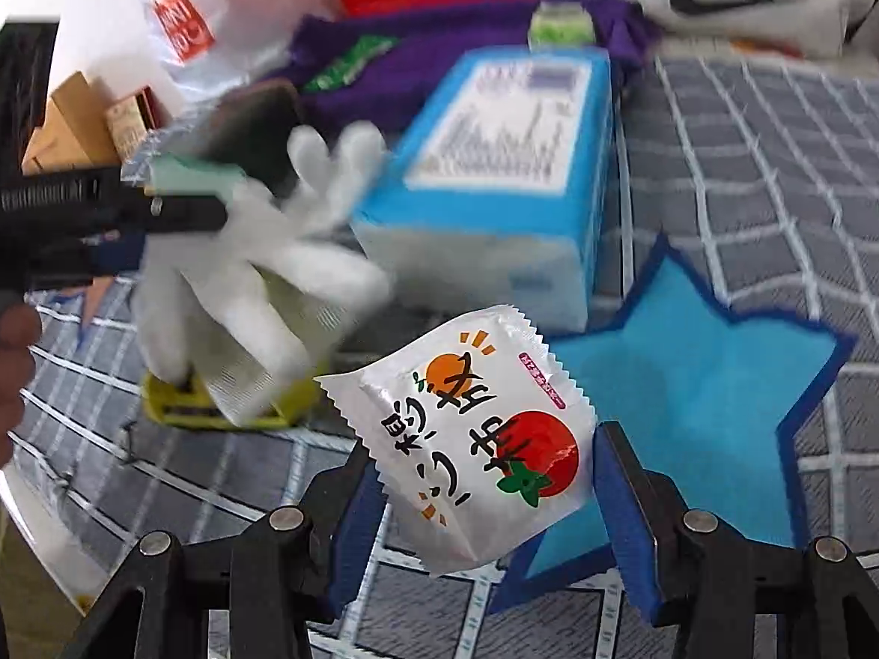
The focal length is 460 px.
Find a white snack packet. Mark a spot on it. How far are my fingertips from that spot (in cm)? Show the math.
Where the fingertips would meet: at (497, 441), depth ~ 12.9 cm
White snack packet: at (478, 441), depth ~ 11.0 cm
Ahead = object depth - fingertip depth = 11.0 - 12.9 = -1.9 cm
Right of the fingertips ~ -0.5 cm
Down from the fingertips ~ -0.5 cm
Straight-line distance = sqrt(ahead**2 + right**2 + down**2) = sqrt((-1.9)**2 + (-0.5)**2 + (-0.5)**2) = 2.0 cm
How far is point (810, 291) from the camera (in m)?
0.166
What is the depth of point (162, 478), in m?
0.174
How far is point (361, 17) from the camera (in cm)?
43.3
